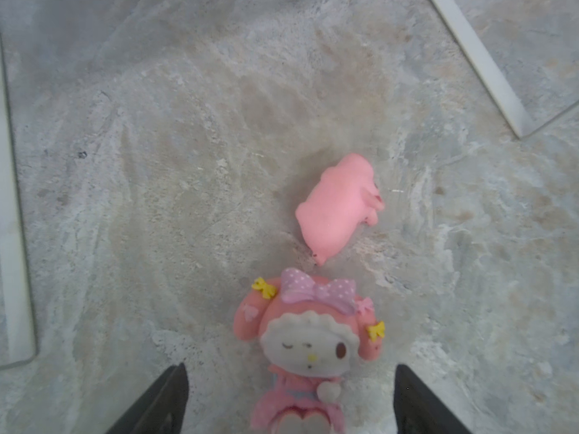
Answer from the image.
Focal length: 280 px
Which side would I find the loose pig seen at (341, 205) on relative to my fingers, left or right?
From what I can see, right.

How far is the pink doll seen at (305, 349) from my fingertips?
Looks like 1.0 cm.

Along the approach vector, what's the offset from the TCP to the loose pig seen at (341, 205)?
4.9 cm more.

